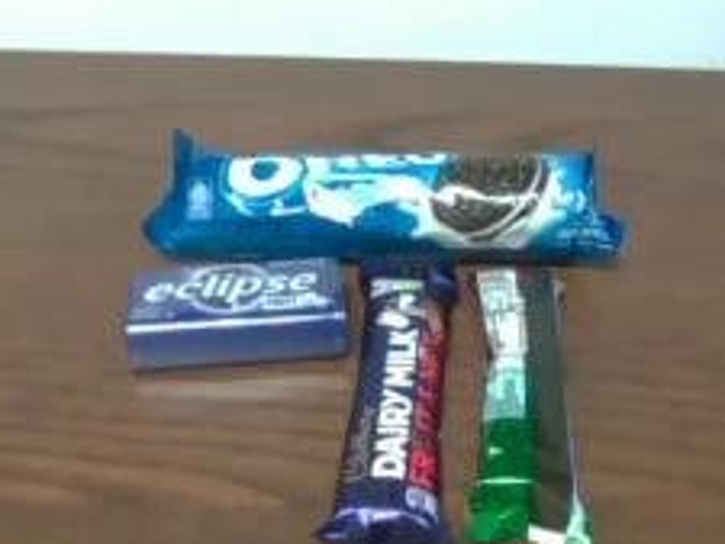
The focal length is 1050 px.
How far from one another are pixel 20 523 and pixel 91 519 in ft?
0.071

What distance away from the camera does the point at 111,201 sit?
495mm

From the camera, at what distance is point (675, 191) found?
0.493m

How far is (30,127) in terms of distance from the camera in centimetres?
56.0

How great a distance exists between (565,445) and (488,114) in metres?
0.274

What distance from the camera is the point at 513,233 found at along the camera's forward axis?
410 mm

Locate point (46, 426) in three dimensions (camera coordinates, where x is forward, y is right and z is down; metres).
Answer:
(0.366, -0.108, 0.054)

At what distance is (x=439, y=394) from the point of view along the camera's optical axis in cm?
34.7

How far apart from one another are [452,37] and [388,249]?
264 mm

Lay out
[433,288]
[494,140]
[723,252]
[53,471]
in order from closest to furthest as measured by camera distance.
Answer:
[53,471] < [433,288] < [723,252] < [494,140]

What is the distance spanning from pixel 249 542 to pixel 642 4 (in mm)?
434

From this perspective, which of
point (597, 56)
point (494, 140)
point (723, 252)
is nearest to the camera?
point (723, 252)

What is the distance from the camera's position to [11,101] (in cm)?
58.6

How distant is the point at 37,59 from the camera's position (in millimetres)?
633

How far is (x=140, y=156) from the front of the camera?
53.1 centimetres

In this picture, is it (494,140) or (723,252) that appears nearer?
(723,252)

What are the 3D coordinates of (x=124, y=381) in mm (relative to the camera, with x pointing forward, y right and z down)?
(384, -85, 40)

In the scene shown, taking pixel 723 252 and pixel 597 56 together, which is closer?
pixel 723 252

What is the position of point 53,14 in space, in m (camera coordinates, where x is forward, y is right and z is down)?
(0.652, -0.183, -0.152)

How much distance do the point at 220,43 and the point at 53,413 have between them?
339 mm

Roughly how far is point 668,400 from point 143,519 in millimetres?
185

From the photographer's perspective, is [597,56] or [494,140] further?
[597,56]

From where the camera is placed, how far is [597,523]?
32.0 centimetres
